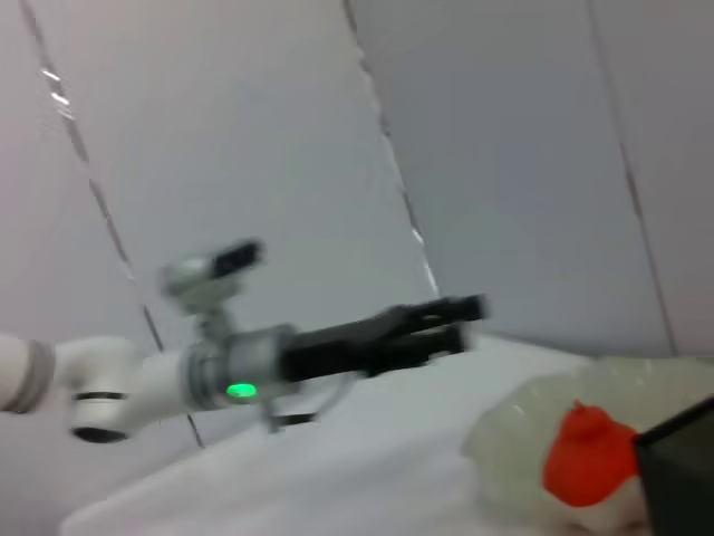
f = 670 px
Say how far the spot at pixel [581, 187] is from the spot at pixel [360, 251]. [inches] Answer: Roughly 14.3 in
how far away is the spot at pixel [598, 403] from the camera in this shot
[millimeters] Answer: Roughly 603 mm
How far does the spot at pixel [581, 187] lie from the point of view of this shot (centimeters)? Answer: Roughly 71.2 cm
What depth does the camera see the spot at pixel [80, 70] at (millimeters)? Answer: Roughly 820 mm
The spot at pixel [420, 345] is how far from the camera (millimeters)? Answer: Roughly 509 mm
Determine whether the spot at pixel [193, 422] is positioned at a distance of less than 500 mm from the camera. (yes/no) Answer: No
